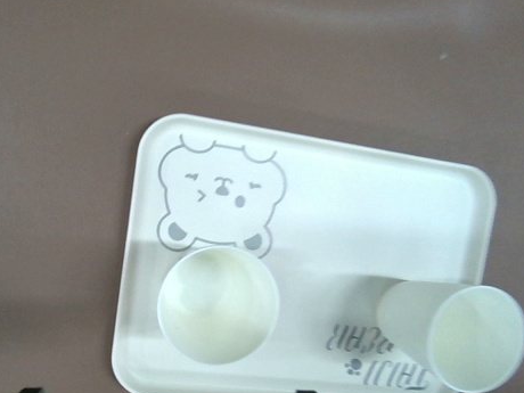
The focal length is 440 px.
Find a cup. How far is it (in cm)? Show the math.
Pixel: (465, 332)
Opposite edges: (448, 385), (454, 284)
Size in pixels = sqrt((454 - 448)^2 + (385 - 284)^2) = 101 px
Real size: about 7.1 cm
Depth = focal length * real size / size in pixels = 440 * 7.1 / 101 = 30.9 cm
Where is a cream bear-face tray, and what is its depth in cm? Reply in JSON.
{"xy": [342, 218], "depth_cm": 36.5}
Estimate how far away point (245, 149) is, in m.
0.346
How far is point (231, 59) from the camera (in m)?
0.342
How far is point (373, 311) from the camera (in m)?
0.378
